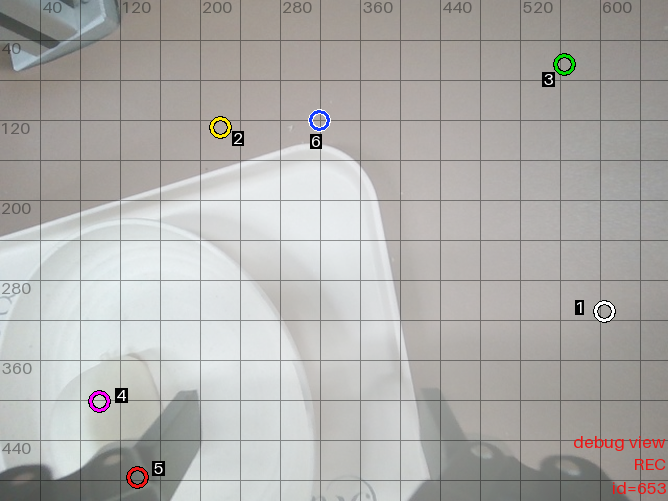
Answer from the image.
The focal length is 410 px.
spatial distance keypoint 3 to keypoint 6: 0.11 m
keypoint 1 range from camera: 0.16 m
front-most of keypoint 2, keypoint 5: keypoint 5
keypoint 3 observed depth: 0.16 m
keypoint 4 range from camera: 0.19 m
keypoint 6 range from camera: 0.20 m
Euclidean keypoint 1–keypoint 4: 0.23 m
